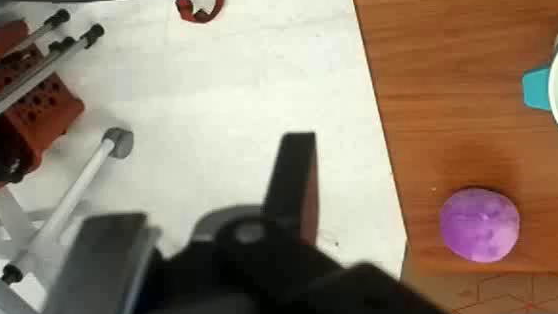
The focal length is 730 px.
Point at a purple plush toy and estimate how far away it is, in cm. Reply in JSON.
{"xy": [479, 213], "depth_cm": 61.9}
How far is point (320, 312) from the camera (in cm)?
9.0
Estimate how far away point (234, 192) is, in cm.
172.9
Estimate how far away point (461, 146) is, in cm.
64.9
